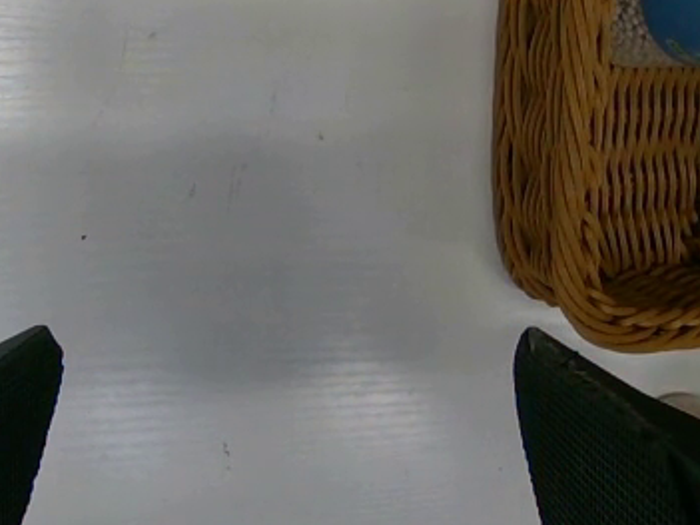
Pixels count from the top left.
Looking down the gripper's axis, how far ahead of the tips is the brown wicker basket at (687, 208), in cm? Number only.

14.7

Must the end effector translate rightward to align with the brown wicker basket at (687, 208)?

yes

